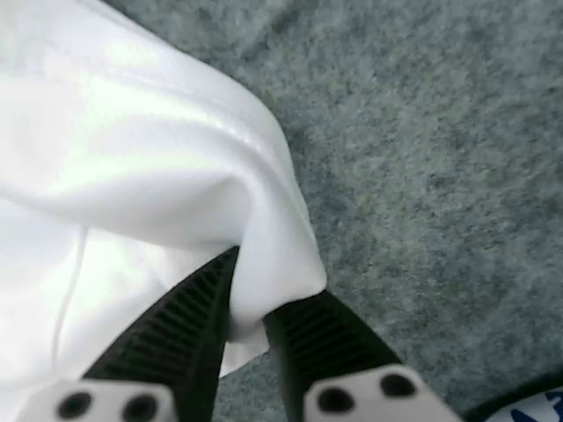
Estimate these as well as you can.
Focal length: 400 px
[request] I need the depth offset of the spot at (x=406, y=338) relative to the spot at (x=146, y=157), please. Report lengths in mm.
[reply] Roughly 38 mm
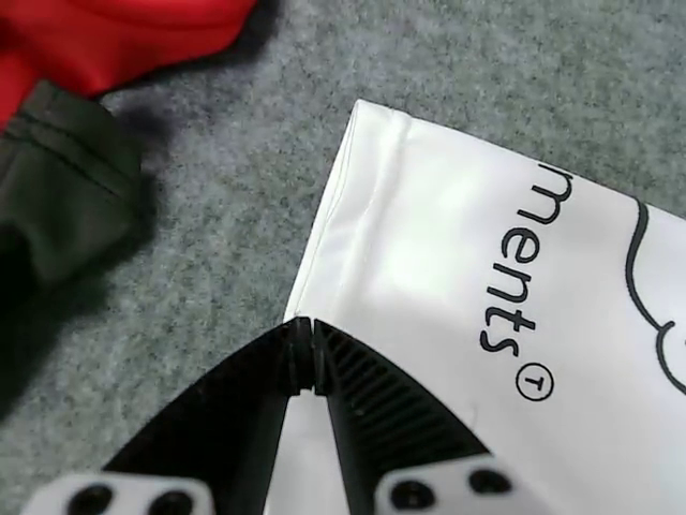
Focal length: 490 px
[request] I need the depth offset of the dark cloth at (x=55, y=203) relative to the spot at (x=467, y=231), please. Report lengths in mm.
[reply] Roughly -24 mm
